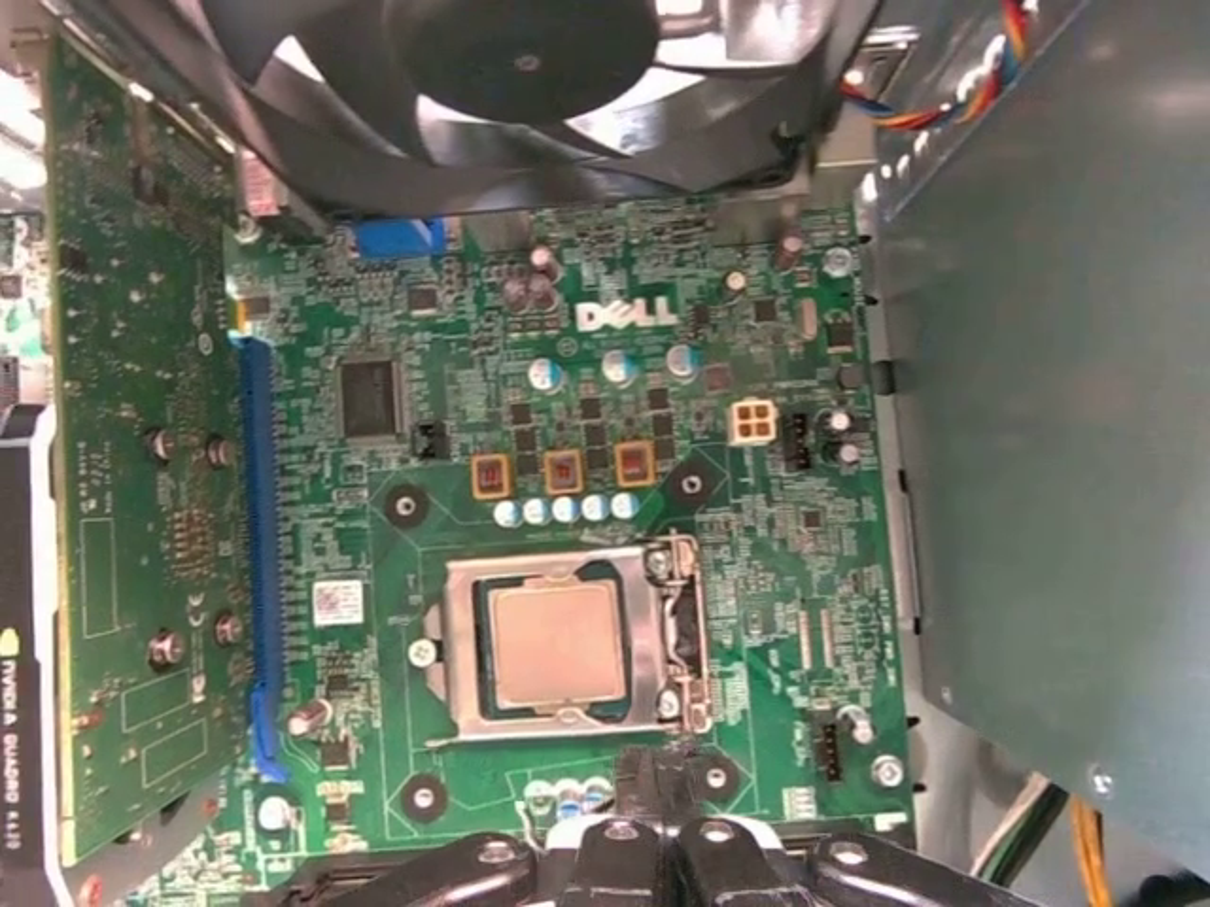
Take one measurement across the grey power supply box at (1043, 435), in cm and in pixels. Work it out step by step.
Real span ~ 13.1 cm
Edge pixels: (1043, 53), (1043, 771)
Apparent span = 771 - 53 = 718 px
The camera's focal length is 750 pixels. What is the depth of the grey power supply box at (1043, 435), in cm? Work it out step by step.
Distance from the camera = focal length * real span / apparent span = 750 * 13.1 / 718 = 13.7 cm
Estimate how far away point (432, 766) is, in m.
0.193
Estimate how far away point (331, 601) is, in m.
0.196
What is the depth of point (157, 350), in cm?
15.5
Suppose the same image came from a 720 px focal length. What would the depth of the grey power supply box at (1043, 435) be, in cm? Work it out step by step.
Distance from the camera = focal length * real span / apparent span = 720 * 13.1 / 718 = 13.1 cm
